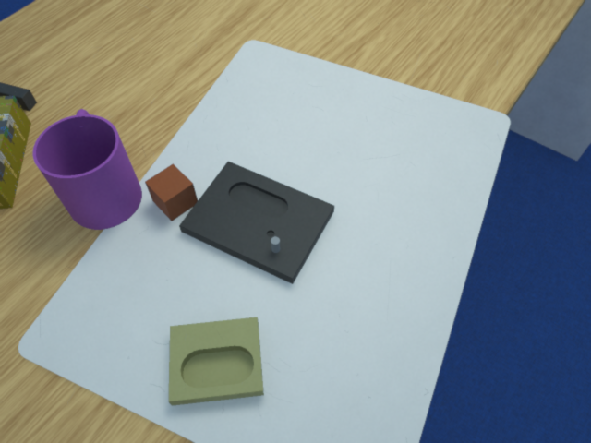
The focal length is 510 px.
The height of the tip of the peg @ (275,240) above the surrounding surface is 18 mm.
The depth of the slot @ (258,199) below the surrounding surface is 6 mm.
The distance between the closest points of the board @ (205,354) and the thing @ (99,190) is 145 mm.
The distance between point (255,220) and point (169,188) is 98 mm.
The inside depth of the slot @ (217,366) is 13 mm.
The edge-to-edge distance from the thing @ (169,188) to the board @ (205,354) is 130 mm.
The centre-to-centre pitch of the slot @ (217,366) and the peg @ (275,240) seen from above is 135 mm.
